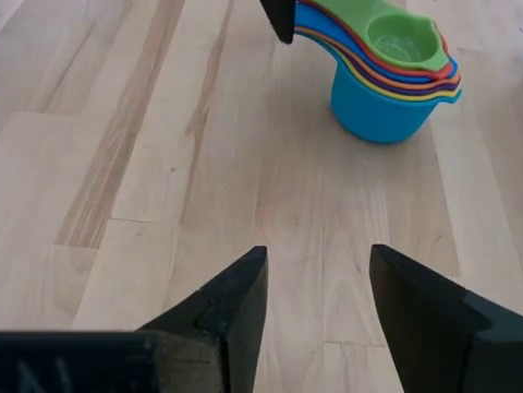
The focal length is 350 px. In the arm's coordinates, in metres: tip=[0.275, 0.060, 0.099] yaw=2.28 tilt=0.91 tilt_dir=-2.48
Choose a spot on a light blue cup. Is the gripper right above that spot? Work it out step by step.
Light blue cup: at (380, 119)
Going straight down, the gripper lands at: (290, 331)
Error right in the image ≈ 0.065 m
Error up in the image ≈ 0.145 m
Image right, in the arm's axes = (cos(yaw), sin(yaw)) = (cos(2.28), sin(2.28)) = (-0.651, 0.759)
Image up, in the arm's axes = (-sin(yaw), cos(yaw)) = (-0.759, -0.651)
Move = error right × image right + error up × image up = 0.065 × (-0.651, 0.759) + 0.145 × (-0.759, -0.651) = (-0.152, -0.045) m
New position = tip + move = (0.275, 0.060) + (-0.152, -0.045) = (0.123, 0.015) m
Length of the move = √((-0.152)² + (-0.045)²) = 0.159 m
Lined up (within 0.02 m)? 0.159 ≥ 0.02, so no
